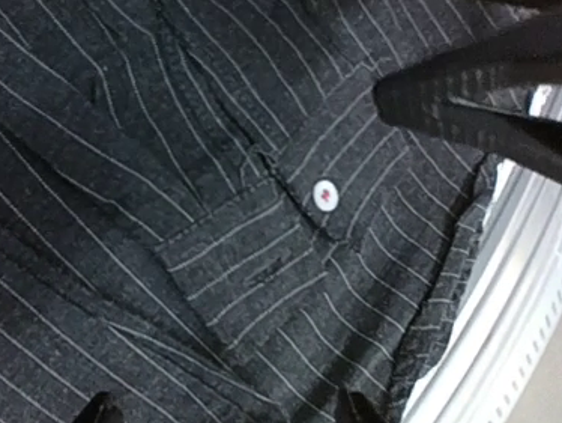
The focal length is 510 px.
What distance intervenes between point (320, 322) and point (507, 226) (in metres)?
0.155

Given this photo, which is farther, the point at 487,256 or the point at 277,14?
the point at 487,256

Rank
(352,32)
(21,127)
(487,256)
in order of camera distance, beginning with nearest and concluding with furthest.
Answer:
(21,127), (352,32), (487,256)

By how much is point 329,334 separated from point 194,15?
0.132 m

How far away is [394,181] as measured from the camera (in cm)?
21.6

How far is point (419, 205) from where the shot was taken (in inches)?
8.79

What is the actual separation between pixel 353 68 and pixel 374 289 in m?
0.091

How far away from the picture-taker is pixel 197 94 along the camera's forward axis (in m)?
0.160

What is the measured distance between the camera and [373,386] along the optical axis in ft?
0.668

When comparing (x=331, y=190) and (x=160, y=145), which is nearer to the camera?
(x=160, y=145)

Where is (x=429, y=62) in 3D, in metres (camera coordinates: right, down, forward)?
(0.036, -0.034, 0.115)

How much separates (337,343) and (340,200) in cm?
5.9

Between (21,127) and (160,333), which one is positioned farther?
(160,333)

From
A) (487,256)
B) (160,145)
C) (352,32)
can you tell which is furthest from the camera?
(487,256)

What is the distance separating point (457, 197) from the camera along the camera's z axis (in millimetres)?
230

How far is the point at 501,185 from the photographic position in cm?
28.2

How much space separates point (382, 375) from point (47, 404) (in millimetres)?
131

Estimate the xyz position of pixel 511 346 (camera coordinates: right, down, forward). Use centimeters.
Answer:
(15.4, 9.2, 31.3)

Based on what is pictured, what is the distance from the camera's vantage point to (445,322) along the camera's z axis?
0.714ft

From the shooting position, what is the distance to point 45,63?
0.130 metres

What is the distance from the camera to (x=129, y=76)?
0.482 ft

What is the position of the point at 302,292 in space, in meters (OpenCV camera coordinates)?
(0.008, 0.031, 0.193)

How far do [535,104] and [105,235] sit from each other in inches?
10.87
